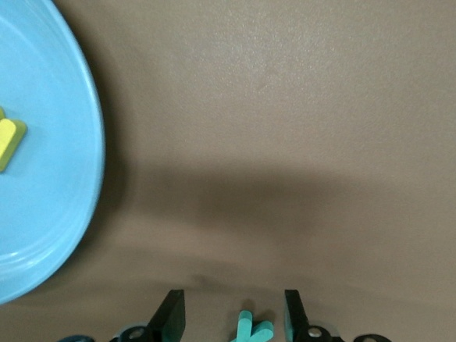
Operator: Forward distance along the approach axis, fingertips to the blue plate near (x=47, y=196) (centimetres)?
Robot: 0.8 centimetres.
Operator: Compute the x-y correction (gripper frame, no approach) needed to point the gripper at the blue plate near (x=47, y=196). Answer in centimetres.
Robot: Left: 10.4 centimetres; up: 5.9 centimetres.
